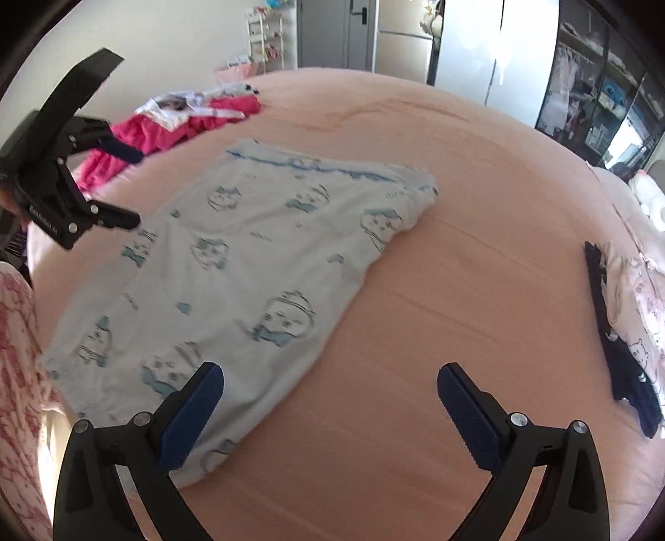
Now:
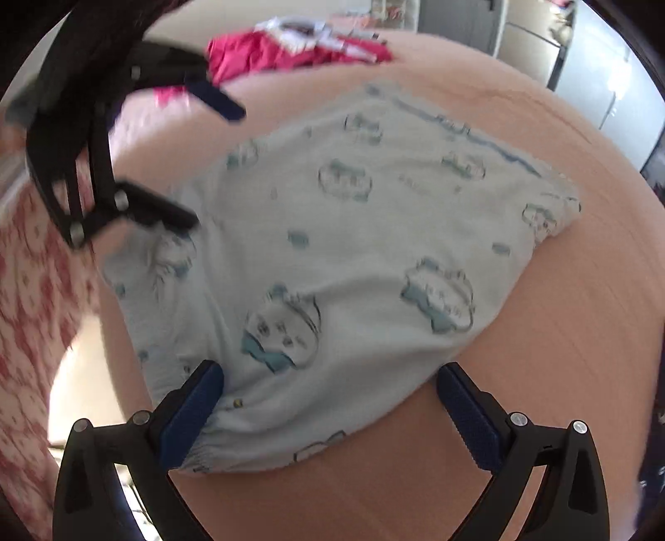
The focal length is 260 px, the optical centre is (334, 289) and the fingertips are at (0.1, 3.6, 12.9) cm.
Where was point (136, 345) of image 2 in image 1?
[76, 409]
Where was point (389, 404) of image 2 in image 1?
[262, 414]
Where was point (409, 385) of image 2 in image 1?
[275, 397]
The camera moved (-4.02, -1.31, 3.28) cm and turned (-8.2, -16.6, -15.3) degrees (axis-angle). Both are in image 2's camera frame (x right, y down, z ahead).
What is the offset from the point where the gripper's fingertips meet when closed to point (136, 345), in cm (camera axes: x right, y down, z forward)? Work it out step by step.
Same point in image 1: (76, 409)
Lens distortion: too large to triangulate
Estimated depth ≈ 12.6 cm
Right of the camera ≈ -12.4 cm
Down from the camera ≈ 3.6 cm
From the fingertips = (right, down, depth) - fingertips = (-12.4, 3.6, 12.6) - (0.1, 3.6, 12.9) = (-12.5, 0.0, -0.3) cm
Is that point where the fingertips would close? no
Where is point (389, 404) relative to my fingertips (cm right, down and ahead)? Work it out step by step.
Same point in image 1: (262, 414)
Lens distortion: too large to triangulate
Estimated depth ≈ 11.2 cm
Right of the camera ≈ 2.6 cm
Down from the camera ≈ 5.4 cm
From the fingertips = (right, down, depth) - fingertips = (2.6, 5.4, 11.2) - (0.1, 3.6, 12.9) = (2.5, 1.8, -1.7) cm
Is that point where the fingertips would close? maybe
